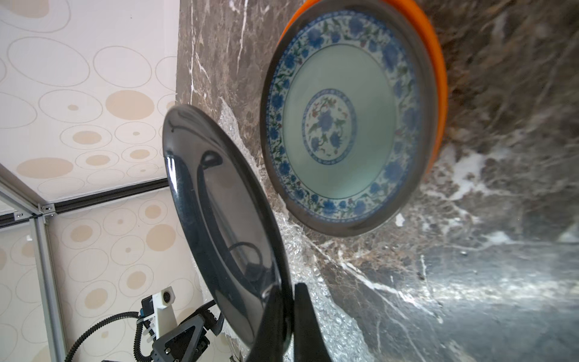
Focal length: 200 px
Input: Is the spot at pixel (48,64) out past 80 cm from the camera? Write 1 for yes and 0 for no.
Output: 0
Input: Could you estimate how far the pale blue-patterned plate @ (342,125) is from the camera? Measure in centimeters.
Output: 14.9 cm
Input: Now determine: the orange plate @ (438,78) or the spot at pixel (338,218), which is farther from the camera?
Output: the spot at pixel (338,218)
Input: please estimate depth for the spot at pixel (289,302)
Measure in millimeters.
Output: 85 mm
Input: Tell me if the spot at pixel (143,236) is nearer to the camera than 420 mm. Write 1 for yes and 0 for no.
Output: 0
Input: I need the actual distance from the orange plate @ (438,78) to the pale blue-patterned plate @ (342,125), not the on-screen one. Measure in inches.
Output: 2.5 in
